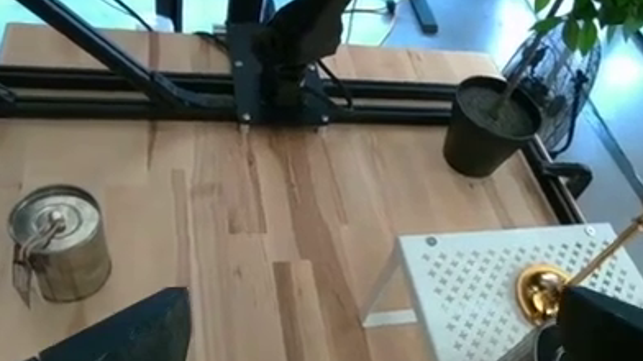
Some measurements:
**Question:** Estimate, in the real 3D scene, the distance from point (246, 242) to point (120, 153). [centimeters]
**Answer:** 19.7 centimeters.

**Question:** Give me the range from the camera to point (120, 153). [centimeters]
**Answer:** 65.8 centimeters.

**Question:** Need the farther of point (230, 351) and point (633, 189) from the camera.
**Answer:** Point (633, 189).

**Question:** For point (489, 114) and point (246, 242), which is farther from the camera?
**Answer:** Point (489, 114).

**Question:** please estimate depth for point (146, 127)
[centimeters]
**Answer:** 69.6 centimeters.

**Question:** camera to point (107, 97) distance pls
[centimeters]
**Answer:** 70.5 centimeters.

